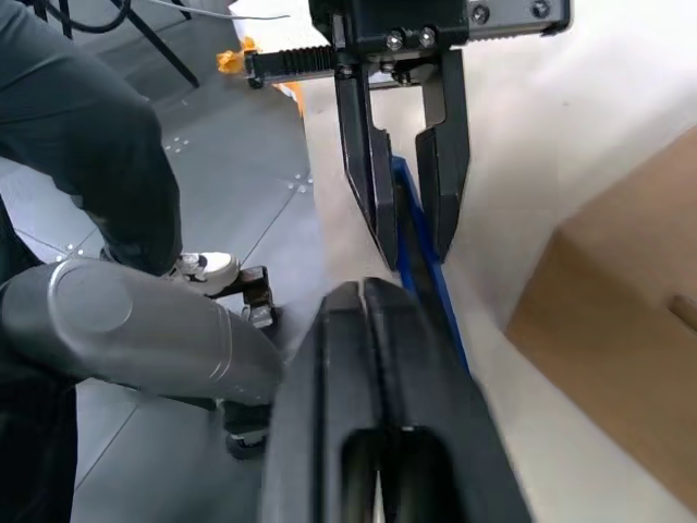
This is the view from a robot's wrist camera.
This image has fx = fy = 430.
[request] how far away is point (626,181) from the camera in this shot
[reply] 4.0 in
[request] What's the depth to point (498,280)?
[reply] 5.9 in
[request] Need the closer of point (635,385) and point (315,21) to the camera.
[reply] point (635,385)
[request] Along the viewing direction, how far away is point (169,364)?
[reply] 13.9 in
[request] Can you tell how far point (559,417) is from the camera?
[reply] 5.0 in
[request] distance camera point (429,136)
[reply] 5.9 in
